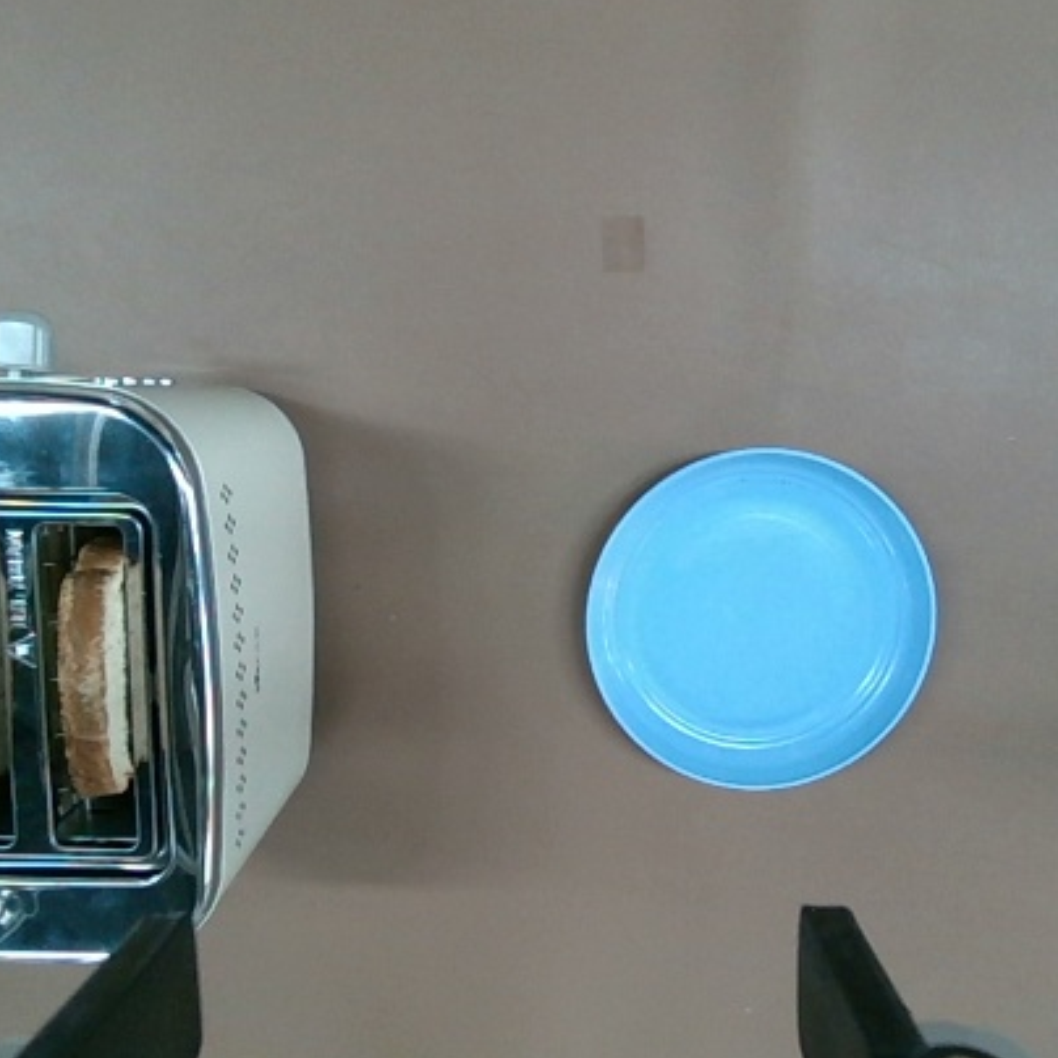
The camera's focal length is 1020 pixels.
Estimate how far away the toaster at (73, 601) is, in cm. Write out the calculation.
Real span ≈ 24.9 cm
Edges: (65, 379), (86, 960)
Span in the image = sqrt((86 - 65)^2 + (960 - 379)^2) = 581 px
Depth = focal length * real span / span in the image = 1020 * 24.9 / 581 = 43.7 cm
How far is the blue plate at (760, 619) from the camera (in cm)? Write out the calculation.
Real span ≈ 19.8 cm
Edges: (587, 618), (933, 618)
Span in the image = 933 - 587 = 346 px
Depth = focal length * real span / span in the image = 1020 * 19.8 / 346 = 58.4 cm
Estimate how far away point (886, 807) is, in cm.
61.6
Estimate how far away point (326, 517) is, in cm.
58.7
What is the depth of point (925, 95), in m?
0.552
